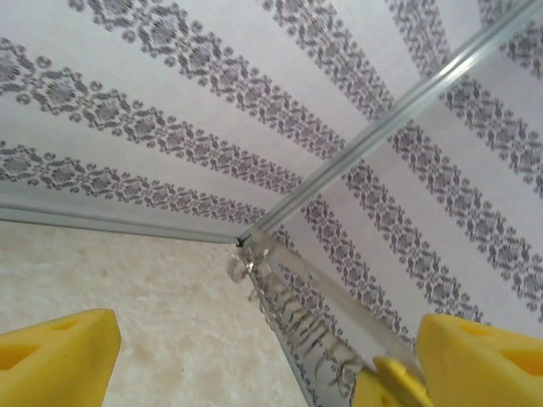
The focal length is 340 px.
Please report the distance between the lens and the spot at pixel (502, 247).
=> Roughly 60.9 centimeters.
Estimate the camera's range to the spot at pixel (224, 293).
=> Roughly 71.4 centimeters.
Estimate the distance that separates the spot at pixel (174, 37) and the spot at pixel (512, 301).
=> Roughly 69.4 centimeters.
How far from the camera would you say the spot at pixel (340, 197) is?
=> Roughly 81.5 centimeters.
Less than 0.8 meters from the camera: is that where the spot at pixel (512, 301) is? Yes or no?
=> Yes.
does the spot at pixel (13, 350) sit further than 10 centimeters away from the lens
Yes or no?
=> No.
